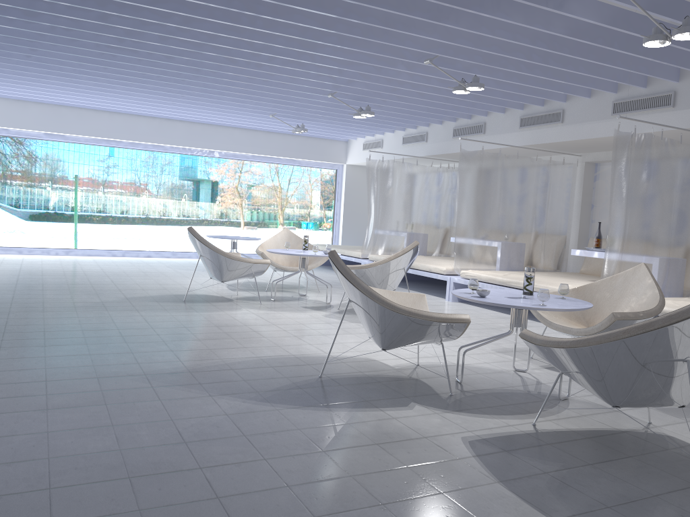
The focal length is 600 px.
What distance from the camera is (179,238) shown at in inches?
490

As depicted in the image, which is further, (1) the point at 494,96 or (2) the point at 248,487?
(1) the point at 494,96

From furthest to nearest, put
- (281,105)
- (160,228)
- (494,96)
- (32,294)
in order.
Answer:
(160,228), (281,105), (494,96), (32,294)

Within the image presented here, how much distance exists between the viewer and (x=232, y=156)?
36.5 feet

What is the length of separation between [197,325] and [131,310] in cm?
85

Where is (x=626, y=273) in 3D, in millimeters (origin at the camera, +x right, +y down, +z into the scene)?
(2066, 111, 4389)

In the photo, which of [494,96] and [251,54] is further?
[494,96]

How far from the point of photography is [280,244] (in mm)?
7738

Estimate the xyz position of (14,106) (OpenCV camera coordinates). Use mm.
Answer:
(-5175, -2379, 9356)

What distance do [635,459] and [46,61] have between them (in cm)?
692

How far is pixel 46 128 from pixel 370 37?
22.2ft

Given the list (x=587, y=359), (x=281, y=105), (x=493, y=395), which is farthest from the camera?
(x=281, y=105)

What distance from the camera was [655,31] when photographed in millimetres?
3971

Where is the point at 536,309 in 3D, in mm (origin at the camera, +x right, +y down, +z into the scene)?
(1036, 275, 3229)

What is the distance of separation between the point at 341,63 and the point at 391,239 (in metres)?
3.85

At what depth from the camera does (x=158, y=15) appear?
4906 millimetres

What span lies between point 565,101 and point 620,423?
4.97 meters

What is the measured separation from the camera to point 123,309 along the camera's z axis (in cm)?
537

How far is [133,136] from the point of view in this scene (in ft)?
33.4

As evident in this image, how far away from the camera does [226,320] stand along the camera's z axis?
203 inches

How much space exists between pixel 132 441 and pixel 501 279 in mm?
4856

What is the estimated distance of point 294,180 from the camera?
531 inches
